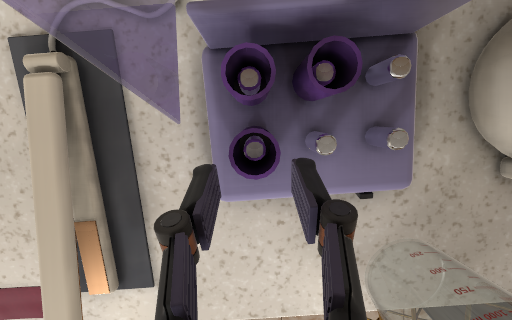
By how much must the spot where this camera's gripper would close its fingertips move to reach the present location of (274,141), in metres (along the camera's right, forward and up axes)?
(0.013, 0.025, 0.030)

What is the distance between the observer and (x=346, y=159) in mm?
226

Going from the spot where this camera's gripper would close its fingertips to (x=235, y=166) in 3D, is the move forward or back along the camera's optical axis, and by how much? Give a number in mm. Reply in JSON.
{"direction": "forward", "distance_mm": 28}

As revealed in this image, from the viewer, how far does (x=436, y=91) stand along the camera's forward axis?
259 millimetres

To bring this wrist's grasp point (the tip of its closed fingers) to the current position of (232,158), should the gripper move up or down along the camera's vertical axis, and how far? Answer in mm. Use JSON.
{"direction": "up", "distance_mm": 19}

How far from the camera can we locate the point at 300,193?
0.12m

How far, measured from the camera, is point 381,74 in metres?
0.19

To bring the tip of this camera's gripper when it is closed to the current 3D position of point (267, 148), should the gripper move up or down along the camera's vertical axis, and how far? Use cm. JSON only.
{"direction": "up", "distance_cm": 2.9}

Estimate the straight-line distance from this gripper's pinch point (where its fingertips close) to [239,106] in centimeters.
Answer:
10.7

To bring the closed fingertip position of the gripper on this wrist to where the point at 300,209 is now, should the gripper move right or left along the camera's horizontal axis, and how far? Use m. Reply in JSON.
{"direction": "right", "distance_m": 0.023}

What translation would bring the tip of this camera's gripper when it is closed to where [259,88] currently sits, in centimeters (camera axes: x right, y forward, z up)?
(0.3, 6.9, 8.0)

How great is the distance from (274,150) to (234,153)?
30 millimetres

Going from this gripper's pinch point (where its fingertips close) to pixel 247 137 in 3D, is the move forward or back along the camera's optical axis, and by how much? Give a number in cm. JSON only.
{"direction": "forward", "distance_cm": 8.7}

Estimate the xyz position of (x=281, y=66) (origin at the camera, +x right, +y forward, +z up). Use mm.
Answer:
(23, 211, 84)

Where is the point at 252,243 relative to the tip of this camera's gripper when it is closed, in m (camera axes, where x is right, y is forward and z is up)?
(-0.004, 0.153, -0.084)

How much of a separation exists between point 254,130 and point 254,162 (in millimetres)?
59

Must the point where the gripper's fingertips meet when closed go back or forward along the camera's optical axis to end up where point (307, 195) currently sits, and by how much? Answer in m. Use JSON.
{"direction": "back", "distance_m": 0.025}

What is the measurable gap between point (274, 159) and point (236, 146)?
36 millimetres

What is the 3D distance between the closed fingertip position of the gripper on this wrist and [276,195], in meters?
0.10

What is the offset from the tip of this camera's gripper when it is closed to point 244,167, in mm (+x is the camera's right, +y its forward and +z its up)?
(-8, 45, 12)
